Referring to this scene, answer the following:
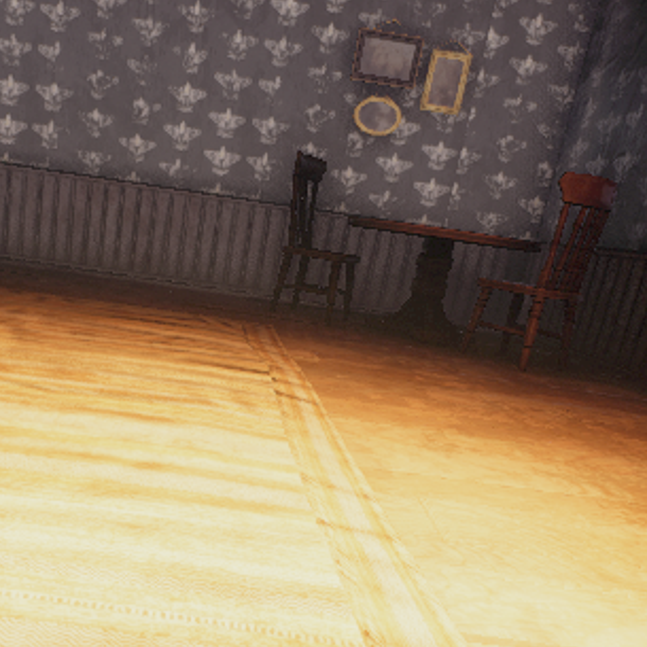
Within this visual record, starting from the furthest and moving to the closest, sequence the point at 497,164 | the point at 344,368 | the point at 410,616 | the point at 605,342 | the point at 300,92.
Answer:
1. the point at 497,164
2. the point at 300,92
3. the point at 605,342
4. the point at 344,368
5. the point at 410,616

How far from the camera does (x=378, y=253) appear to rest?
6884mm

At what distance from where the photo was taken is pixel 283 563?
4.27ft

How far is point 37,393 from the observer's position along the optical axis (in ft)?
6.78

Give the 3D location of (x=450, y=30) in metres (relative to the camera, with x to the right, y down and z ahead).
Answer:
(1.05, -2.56, 6.72)

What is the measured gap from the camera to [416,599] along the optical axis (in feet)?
4.35

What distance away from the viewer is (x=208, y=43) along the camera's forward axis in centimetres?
634

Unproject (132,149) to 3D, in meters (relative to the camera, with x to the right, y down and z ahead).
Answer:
(-1.81, -1.60, 6.35)

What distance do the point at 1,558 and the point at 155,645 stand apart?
1.14 feet

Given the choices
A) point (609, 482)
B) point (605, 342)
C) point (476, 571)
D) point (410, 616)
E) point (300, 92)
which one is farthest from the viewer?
point (300, 92)

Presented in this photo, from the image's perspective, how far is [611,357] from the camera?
5576mm

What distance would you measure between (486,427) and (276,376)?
2.95 ft

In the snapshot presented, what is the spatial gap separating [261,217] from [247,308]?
1589mm

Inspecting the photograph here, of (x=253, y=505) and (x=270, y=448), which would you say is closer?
(x=253, y=505)

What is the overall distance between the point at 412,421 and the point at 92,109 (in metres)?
4.83

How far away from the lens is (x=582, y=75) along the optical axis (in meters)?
6.96

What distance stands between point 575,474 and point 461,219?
4.76 meters

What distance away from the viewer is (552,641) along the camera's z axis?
4.28ft

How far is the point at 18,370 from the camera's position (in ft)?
7.54

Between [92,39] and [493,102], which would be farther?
[493,102]

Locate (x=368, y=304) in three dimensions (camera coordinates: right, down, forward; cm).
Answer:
(39, -15, 694)

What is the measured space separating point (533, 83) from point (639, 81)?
1.07 meters

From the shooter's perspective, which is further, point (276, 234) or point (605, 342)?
point (276, 234)
